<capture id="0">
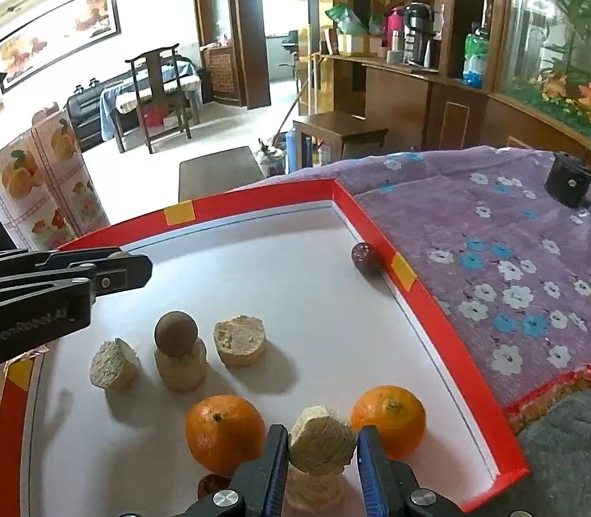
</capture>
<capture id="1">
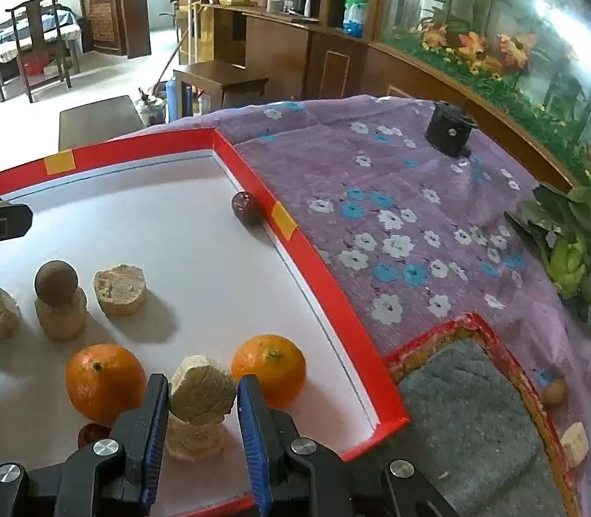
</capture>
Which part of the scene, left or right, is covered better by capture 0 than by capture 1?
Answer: Left.
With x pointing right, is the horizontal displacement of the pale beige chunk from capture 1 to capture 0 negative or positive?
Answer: Positive.
